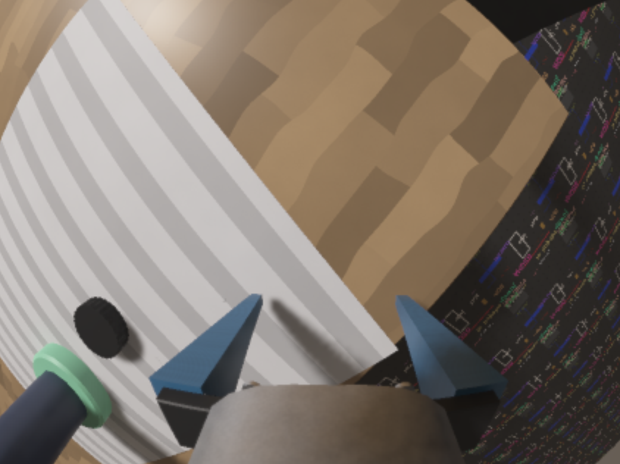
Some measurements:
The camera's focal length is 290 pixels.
Q1. How far apart, point to point, are the cap near 102,326 and the spot at 447,251?
[a] 15 cm
[b] 22 cm
A1. [b]

Q2. Depth comparison between the spot at 384,118 and the spot at 298,373: which is farther?
[a] the spot at 298,373
[b] the spot at 384,118
A2. [a]

Q3. Range to the cap near 102,326?
[a] 15 cm
[b] 52 cm
[c] 28 cm
[d] 97 cm
A3. [a]

Q4. In the actual world, the spot at 384,118 is how far from the spot at 595,369?
[a] 124 cm
[b] 45 cm
[c] 204 cm
[d] 75 cm
A4. [c]

Q5. What's the camera depth reading for the spot at 447,251?
[a] 47 cm
[b] 14 cm
[c] 26 cm
A5. [b]

Q6. How far back from the lens is the spot at 407,260?
[a] 6 cm
[b] 4 cm
[c] 10 cm
[d] 15 cm
A6. [d]

